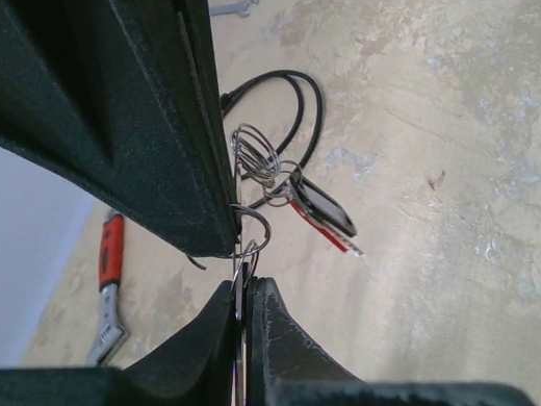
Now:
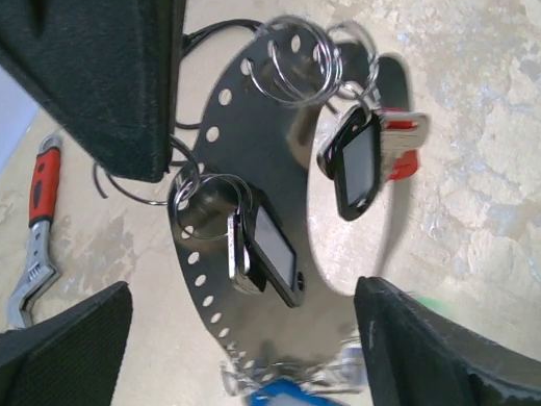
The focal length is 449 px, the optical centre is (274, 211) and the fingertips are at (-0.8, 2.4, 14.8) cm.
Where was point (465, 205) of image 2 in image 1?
[522, 221]
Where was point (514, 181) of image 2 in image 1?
out of view
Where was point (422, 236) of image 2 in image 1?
[479, 260]
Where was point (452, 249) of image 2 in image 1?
[513, 270]
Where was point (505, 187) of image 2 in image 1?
out of view
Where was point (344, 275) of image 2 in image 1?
[400, 310]
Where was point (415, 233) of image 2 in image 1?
[471, 257]
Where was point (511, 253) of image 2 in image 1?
out of view
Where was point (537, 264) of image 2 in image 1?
out of view
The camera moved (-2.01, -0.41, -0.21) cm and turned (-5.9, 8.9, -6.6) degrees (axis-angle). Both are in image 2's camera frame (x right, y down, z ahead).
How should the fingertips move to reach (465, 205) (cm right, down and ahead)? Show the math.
In image 1: (522, 221)
Lens distortion: small
Without the rotation = (522, 221) rotated by (5.9, -8.9, 6.6) degrees = (438, 198)
Parallax in x = 438 - 465 = -27 px
Pixels from centre = 438 - 274 = 164 px
Depth = (focal length * move right - pixels from centre * move ahead) / parallax = (449 * (-2.01) - 164 * (-0.21)) / (-27) = (-902.49 - (-34.44)) / (-27) = -868.05 / (-27) = 32.1 cm
Right of the camera = (x - centre x) * depth / focal length = (465 - 274) * 32.1 / 449 = 13.7 cm
Down from the camera = (y - centre y) * depth / focal length = (205 - 211) * 32.1 / 449 = -0.4 cm
Offset = (right, down, depth) - fingertips = (13.7, -0.4, 32.1) - (-0.8, 2.4, 14.8) = (14.5, -2.8, 17.3) cm
Would closing now pinch that exact spot? no
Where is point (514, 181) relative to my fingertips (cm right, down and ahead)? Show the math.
In image 1: out of view, so can't triangulate
Depth ~ 31.1 cm
Right of the camera ~ 16.8 cm
Down from the camera ~ -2.1 cm
Offset = (right, down, depth) - fingertips = (16.8, -2.1, 31.1) - (-0.8, 2.4, 14.8) = (17.6, -4.5, 16.3) cm
Would closing now pinch that exact spot? no
